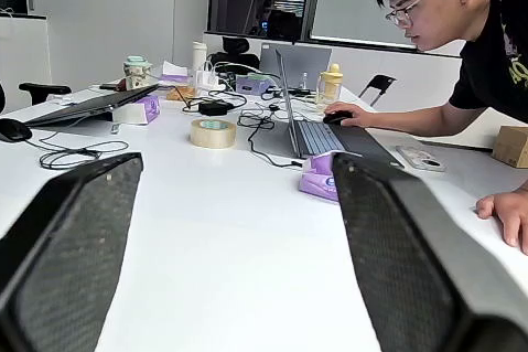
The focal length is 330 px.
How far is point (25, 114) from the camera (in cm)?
87.2
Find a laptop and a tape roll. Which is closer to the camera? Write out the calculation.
Laptop: pixel (312, 137), depth ≈ 88.8 cm
Tape roll: pixel (208, 134), depth ≈ 76.7 cm
Depths: 76.7 < 88.8
Closer to the camera: tape roll
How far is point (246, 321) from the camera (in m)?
0.33
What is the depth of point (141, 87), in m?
1.06
